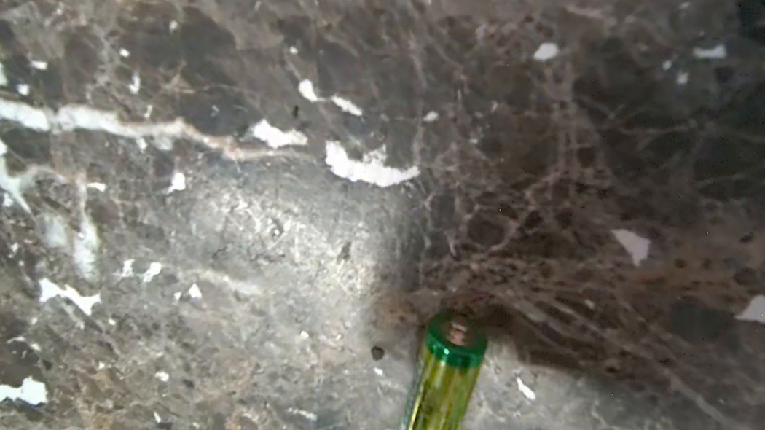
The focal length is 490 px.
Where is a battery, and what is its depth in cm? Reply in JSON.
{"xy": [431, 420], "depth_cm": 10.8}
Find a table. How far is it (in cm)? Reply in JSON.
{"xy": [96, 30], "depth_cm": 11.3}
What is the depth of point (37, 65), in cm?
11.8
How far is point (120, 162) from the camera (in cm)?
12.1
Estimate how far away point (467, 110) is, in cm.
10.1
